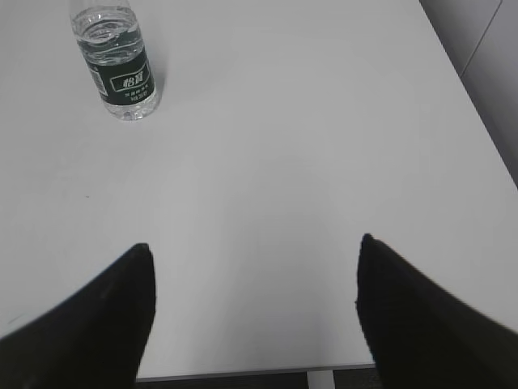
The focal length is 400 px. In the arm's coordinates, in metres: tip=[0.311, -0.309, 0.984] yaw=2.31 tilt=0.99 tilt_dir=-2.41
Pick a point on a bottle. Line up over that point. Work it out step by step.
Bottle: pixel (117, 64)
Where the gripper would land: (248, 367)
Error right in the picture: about -0.125 m
Error up in the picture: about 0.256 m
Picture right, in the arm's axes = (cos(yaw), sin(yaw)) = (cos(2.31), sin(2.31)) = (-0.674, 0.739)
Picture up, in the arm's axes = (-sin(yaw), cos(yaw)) = (-0.739, -0.674)
Move = error right * picture right + error up * picture up = -0.125 * (-0.674, 0.739) + 0.256 * (-0.739, -0.674) = (-0.105, -0.265) m
Goal = tip + move = (0.311, -0.309) + (-0.105, -0.265) = (0.206, -0.574) m
Length of the move = sqrt((-0.105)^2 + (-0.265)^2) = 0.285 m
Lined up before the move (within 0.02 m)? 0.285 >= 0.02, so no
